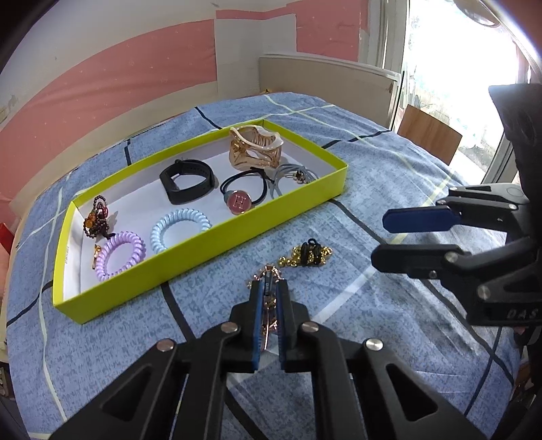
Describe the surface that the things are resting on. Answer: They are resting on a blue-grey fabric surface with dark and light stripes.
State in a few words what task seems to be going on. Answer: Tidying up small accessories
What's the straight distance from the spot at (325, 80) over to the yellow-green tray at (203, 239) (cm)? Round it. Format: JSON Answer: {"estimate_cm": 104}
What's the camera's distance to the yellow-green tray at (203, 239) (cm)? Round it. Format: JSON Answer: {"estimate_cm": 13}
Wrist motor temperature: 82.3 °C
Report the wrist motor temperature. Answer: The wrist motor temperature is 82.3 °C.
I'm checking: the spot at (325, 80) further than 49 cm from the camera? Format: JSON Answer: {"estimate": true}
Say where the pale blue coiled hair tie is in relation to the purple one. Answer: The pale blue coiled hair tie is next to the purple one, to its right.
